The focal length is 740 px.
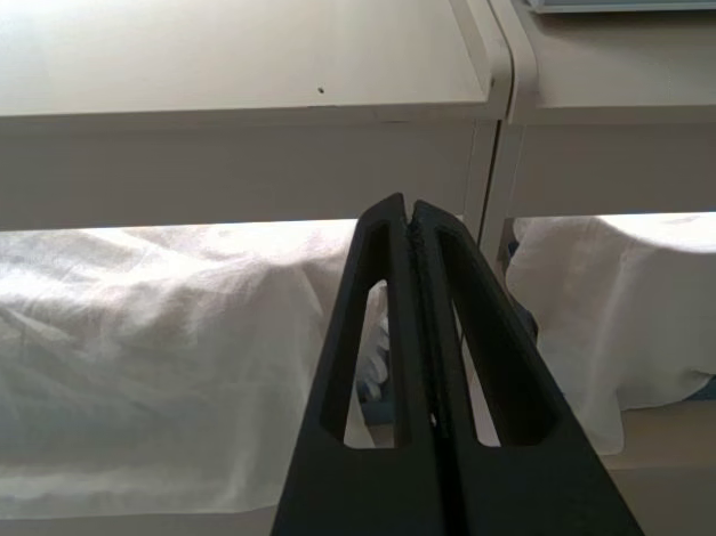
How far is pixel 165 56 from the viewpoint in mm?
507

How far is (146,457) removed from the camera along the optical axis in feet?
2.64

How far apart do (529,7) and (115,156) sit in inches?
13.03

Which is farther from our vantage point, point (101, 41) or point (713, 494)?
point (713, 494)

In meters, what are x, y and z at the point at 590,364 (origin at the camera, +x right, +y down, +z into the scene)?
(0.258, 0.107, 0.828)

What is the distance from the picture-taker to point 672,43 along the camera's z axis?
0.54 m

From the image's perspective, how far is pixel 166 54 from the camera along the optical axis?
0.51 metres

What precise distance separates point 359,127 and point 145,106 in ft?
0.45

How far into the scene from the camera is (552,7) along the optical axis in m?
0.54

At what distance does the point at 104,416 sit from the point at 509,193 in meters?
0.51

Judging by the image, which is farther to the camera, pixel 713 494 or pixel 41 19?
pixel 713 494

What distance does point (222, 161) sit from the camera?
49.0cm

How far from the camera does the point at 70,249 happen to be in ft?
2.58

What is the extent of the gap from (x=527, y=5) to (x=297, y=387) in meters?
0.43

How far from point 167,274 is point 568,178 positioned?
1.417ft

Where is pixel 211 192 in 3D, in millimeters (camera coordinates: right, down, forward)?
(-101, -53, 509)

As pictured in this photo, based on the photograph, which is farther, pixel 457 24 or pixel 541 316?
pixel 541 316

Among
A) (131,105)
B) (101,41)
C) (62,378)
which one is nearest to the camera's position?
(131,105)

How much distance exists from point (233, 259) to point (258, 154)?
0.29m

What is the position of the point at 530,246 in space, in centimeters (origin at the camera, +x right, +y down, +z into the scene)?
(19.4, -2.4, 83.7)

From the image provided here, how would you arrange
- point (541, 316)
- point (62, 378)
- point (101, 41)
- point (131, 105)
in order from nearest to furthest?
point (131, 105) → point (101, 41) → point (62, 378) → point (541, 316)

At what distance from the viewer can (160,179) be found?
0.50m

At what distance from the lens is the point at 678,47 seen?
1.745ft
